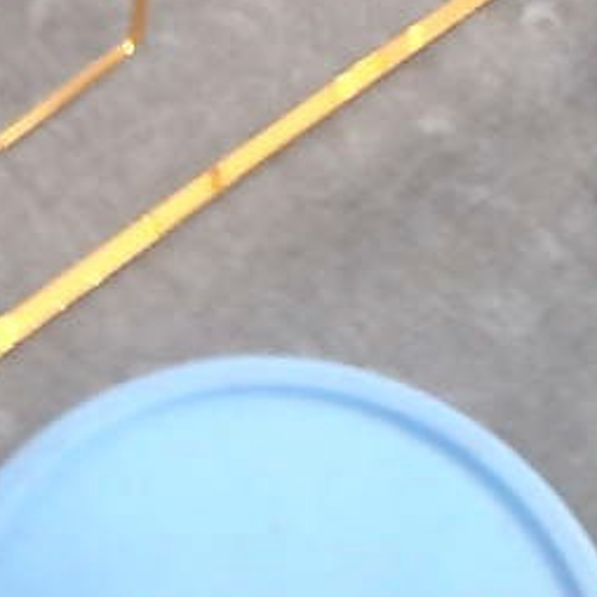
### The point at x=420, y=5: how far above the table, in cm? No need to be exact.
0

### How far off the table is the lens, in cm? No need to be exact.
19

